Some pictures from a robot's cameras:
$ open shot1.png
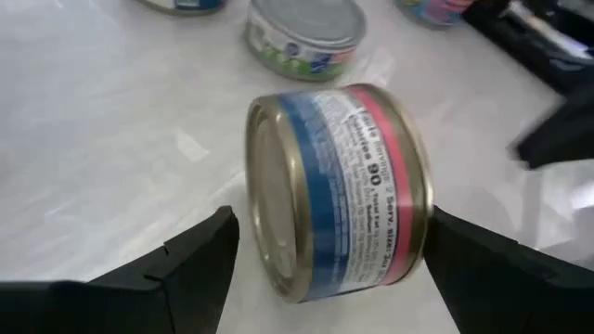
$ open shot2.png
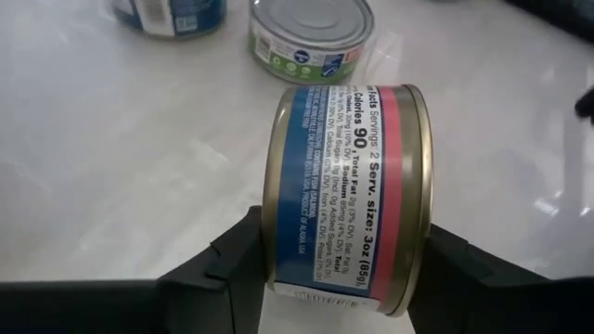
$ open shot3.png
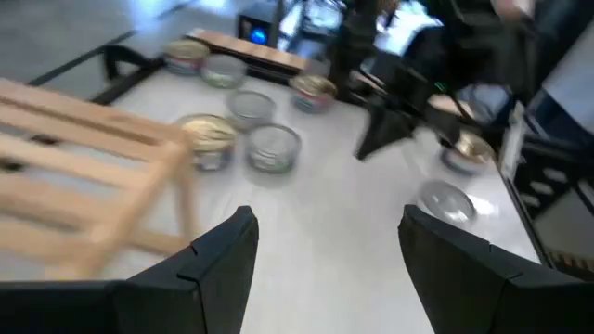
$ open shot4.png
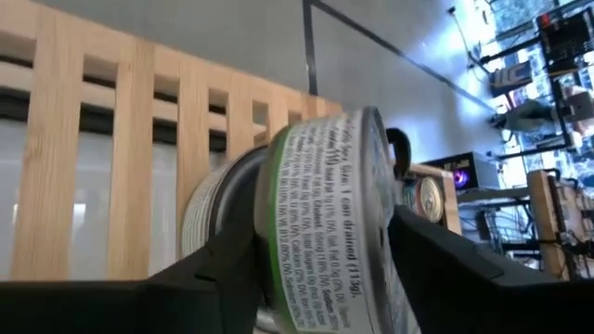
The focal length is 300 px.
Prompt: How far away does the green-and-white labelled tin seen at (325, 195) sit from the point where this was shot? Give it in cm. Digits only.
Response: 8.0

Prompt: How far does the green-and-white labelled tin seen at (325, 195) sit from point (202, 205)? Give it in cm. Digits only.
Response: 7.0

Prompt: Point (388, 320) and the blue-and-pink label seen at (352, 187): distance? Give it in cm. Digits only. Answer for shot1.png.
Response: 10.4

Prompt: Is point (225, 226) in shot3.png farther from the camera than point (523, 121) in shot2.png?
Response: No.

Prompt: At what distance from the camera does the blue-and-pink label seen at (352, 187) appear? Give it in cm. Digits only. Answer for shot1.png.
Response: 8.4

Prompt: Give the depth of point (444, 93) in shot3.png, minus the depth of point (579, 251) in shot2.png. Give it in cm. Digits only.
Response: 20.1

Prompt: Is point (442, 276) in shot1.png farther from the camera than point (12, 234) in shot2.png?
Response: No.

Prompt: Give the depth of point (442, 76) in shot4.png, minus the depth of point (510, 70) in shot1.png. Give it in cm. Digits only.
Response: 286.3

